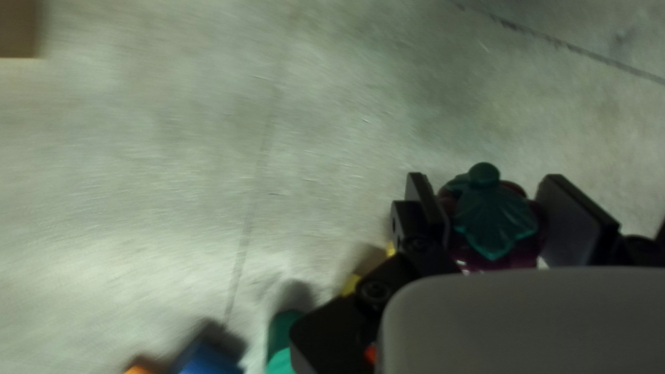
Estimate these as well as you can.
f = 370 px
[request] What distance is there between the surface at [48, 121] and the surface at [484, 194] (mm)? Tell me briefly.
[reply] 238 millimeters or so.
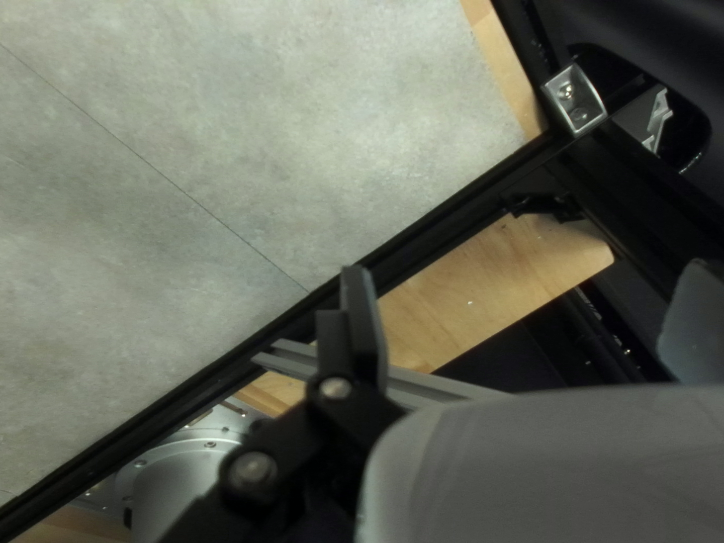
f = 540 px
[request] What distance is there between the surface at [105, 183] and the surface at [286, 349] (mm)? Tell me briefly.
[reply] 141 millimeters or so.
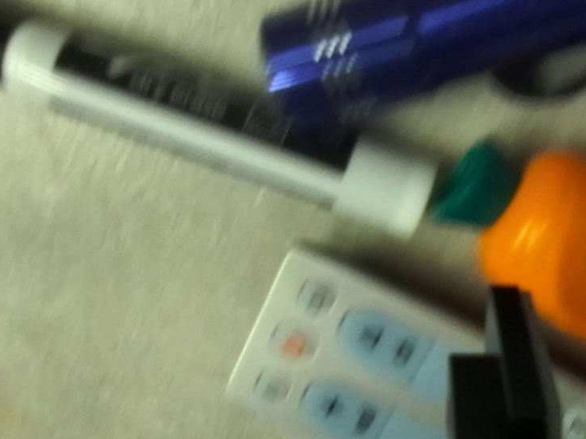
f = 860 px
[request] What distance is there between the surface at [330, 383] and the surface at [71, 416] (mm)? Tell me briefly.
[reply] 87 millimeters or so.
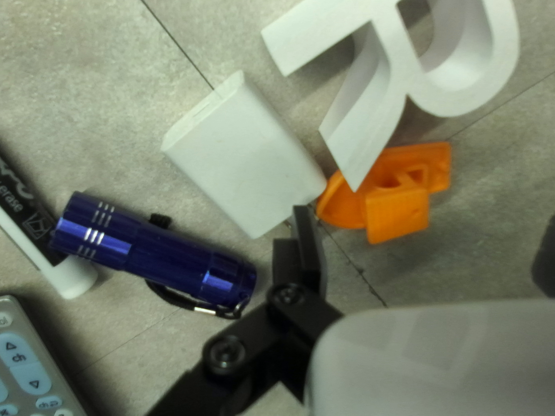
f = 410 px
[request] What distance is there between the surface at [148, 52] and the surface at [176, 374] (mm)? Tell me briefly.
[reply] 182 millimeters or so.
